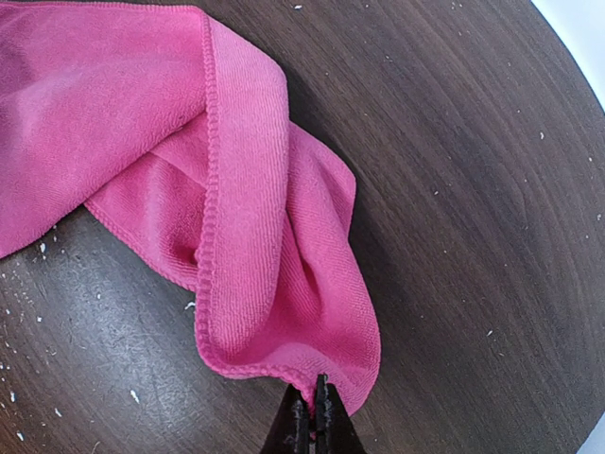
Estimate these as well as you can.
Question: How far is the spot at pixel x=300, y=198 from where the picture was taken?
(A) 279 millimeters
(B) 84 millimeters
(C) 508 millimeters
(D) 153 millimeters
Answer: D

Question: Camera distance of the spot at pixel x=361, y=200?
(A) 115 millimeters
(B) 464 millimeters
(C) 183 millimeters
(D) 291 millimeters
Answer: C

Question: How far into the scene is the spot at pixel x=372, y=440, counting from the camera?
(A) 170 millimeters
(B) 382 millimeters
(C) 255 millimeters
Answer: A

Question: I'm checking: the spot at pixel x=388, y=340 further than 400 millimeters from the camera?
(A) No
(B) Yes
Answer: A

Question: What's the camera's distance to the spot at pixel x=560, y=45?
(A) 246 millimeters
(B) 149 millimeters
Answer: A

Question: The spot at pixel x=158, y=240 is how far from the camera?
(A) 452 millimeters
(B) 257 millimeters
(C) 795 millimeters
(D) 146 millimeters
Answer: D

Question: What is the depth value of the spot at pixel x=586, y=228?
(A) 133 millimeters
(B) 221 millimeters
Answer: B

